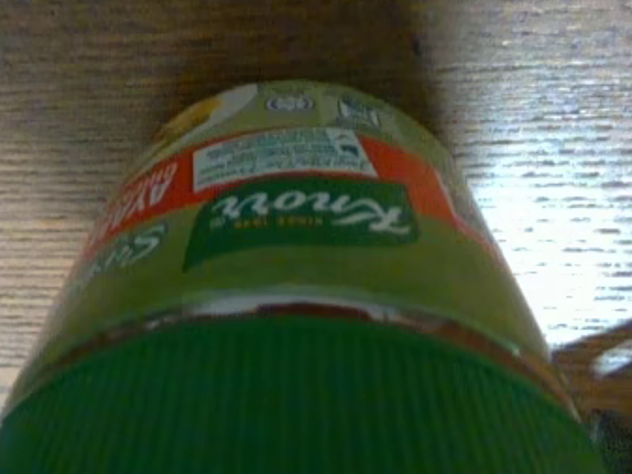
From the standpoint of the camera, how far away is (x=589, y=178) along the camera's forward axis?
0.12m

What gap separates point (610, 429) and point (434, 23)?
0.07m

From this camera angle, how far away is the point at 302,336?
0.161 ft

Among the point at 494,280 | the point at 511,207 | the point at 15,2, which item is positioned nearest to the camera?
the point at 494,280

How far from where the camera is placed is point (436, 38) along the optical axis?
100mm

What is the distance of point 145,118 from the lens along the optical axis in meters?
0.11

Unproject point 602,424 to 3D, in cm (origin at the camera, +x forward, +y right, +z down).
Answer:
(9.0, 4.0, 2.6)

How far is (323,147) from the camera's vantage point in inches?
2.96

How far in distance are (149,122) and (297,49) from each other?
0.096 ft

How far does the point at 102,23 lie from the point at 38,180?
0.112 feet

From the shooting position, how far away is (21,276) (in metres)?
0.12

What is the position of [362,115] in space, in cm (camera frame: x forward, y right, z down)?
(8.9, 0.7, -1.8)

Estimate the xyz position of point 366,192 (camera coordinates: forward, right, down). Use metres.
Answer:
(0.067, 0.005, -0.005)

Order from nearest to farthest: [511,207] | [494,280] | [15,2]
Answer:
1. [494,280]
2. [15,2]
3. [511,207]

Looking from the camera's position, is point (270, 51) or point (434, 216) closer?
point (434, 216)

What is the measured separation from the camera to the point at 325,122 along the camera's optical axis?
83 mm

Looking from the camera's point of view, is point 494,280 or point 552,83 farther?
point 552,83

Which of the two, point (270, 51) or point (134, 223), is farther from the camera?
point (270, 51)

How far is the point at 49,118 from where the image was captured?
0.10m

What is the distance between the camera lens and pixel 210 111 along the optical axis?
9.2 centimetres

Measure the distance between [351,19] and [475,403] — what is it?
0.228ft

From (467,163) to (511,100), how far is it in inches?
0.53

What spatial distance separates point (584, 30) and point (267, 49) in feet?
0.17
